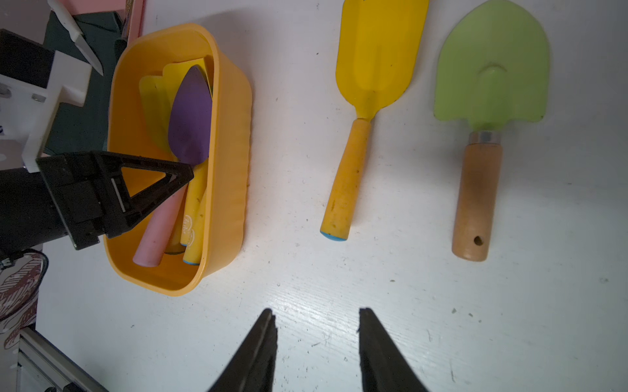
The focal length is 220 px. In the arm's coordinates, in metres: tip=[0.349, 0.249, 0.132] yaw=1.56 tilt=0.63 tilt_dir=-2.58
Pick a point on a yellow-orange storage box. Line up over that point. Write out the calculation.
Yellow-orange storage box: at (231, 136)
Spot straight below the gripper: (362, 259)
Gap right in the image: about -0.117 m
Gap up in the image: about 0.109 m
Image right, in the arm's axes = (cos(yaw), sin(yaw)) = (cos(1.56), sin(1.56)) = (0.011, 1.000)
Image up, in the arm's axes = (-sin(yaw), cos(yaw)) = (-1.000, 0.011)
Move = gap right * image right + gap up * image up = -0.117 * (0.011, 1.000) + 0.109 * (-1.000, 0.011) = (-0.110, -0.116) m
Target = tip + move = (0.349, 0.249) + (-0.110, -0.116) = (0.239, 0.133) m
Distance to move = sqrt((-0.110)^2 + (-0.116)^2) = 0.160 m
Lined up to begin with (within 0.02 m)? 0.160 >= 0.02, so no
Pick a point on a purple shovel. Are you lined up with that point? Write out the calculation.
Purple shovel: at (189, 115)
Spot straight below the gripper: (362, 259)
Gap right in the image: about -0.185 m
Gap up in the image: about 0.140 m
Image right, in the arm's axes = (cos(yaw), sin(yaw)) = (cos(1.56), sin(1.56)) = (0.011, 1.000)
Image up, in the arm's axes = (-sin(yaw), cos(yaw)) = (-1.000, 0.011)
Move = gap right * image right + gap up * image up = -0.185 * (0.011, 1.000) + 0.140 * (-1.000, 0.011) = (-0.142, -0.183) m
Target = tip + move = (0.349, 0.249) + (-0.142, -0.183) = (0.207, 0.066) m
Distance to move = sqrt((-0.142)^2 + (-0.183)^2) = 0.232 m
Lined up (within 0.02 m)? 0.232 >= 0.02, so no
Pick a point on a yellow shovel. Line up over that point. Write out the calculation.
Yellow shovel: at (367, 102)
Spot straight below the gripper: (362, 259)
Gap right in the image: about 0.008 m
Gap up in the image: about 0.134 m
Image right, in the arm's axes = (cos(yaw), sin(yaw)) = (cos(1.56), sin(1.56)) = (0.011, 1.000)
Image up, in the arm's axes = (-sin(yaw), cos(yaw)) = (-1.000, 0.011)
Move = gap right * image right + gap up * image up = 0.008 * (0.011, 1.000) + 0.134 * (-1.000, 0.011) = (-0.134, 0.009) m
Target = tip + move = (0.349, 0.249) + (-0.134, 0.009) = (0.215, 0.258) m
Distance to move = sqrt((-0.134)^2 + 0.009^2) = 0.134 m
Lined up to begin with (within 0.02 m)? 0.134 >= 0.02, so no
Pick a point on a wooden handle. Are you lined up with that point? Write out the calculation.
Wooden handle: at (478, 196)
Spot straight below the gripper: (362, 259)
Gap right in the image: about 0.086 m
Gap up in the image: about 0.053 m
Image right, in the arm's axes = (cos(yaw), sin(yaw)) = (cos(1.56), sin(1.56)) = (0.011, 1.000)
Image up, in the arm's axes = (-sin(yaw), cos(yaw)) = (-1.000, 0.011)
Move = gap right * image right + gap up * image up = 0.086 * (0.011, 1.000) + 0.053 * (-1.000, 0.011) = (-0.052, 0.087) m
Target = tip + move = (0.349, 0.249) + (-0.052, 0.087) = (0.297, 0.336) m
Distance to move = sqrt((-0.052)^2 + 0.087^2) = 0.101 m
Lined up (within 0.02 m)? 0.101 >= 0.02, so no
